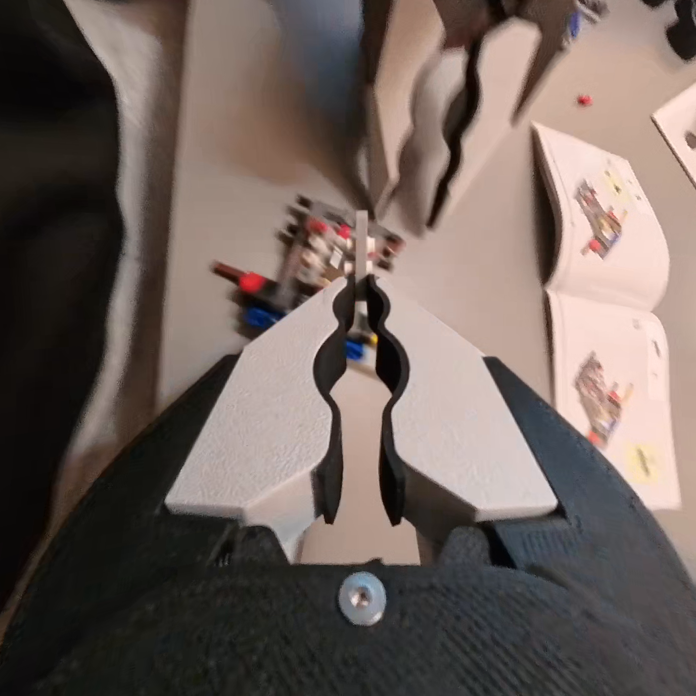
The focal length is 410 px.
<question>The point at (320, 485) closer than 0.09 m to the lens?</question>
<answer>Yes.</answer>
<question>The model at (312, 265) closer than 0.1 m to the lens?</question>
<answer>No.</answer>
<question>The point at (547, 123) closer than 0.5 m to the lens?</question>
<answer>Yes.</answer>
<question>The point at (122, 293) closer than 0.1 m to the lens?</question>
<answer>No.</answer>
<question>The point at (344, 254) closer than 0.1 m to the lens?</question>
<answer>No.</answer>
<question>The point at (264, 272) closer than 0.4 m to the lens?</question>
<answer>Yes.</answer>
